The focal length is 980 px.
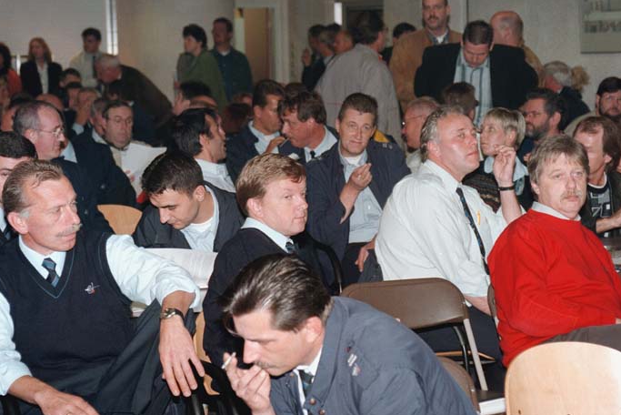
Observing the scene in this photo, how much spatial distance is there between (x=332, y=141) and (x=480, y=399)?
127 inches

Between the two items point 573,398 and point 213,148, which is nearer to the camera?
point 573,398

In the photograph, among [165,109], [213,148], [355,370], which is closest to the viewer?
[355,370]

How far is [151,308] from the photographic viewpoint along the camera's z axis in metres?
3.00

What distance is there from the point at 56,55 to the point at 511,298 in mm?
11611

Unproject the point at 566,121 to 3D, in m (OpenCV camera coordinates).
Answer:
(1.94, -0.65, 7.46)

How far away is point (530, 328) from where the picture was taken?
3.50m

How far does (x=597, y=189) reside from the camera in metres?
5.13

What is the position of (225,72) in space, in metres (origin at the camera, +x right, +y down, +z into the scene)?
(-0.96, -1.51, 10.97)

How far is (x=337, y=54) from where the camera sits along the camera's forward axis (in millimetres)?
8583

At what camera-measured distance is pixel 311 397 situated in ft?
7.45

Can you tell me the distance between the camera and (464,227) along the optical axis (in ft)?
14.0

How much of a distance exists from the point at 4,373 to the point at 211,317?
0.70 m

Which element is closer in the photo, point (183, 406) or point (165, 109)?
point (183, 406)

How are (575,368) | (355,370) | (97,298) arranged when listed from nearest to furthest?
1. (355,370)
2. (575,368)
3. (97,298)

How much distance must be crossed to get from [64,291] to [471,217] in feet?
6.43

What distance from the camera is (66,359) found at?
10.2ft

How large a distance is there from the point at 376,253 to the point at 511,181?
0.72 m

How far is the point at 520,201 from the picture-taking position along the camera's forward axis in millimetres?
5682

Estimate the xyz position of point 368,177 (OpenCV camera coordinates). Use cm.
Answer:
(31, -16, 517)

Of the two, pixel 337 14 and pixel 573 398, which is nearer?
pixel 573 398

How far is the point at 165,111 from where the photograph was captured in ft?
35.2

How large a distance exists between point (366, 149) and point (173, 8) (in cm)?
610
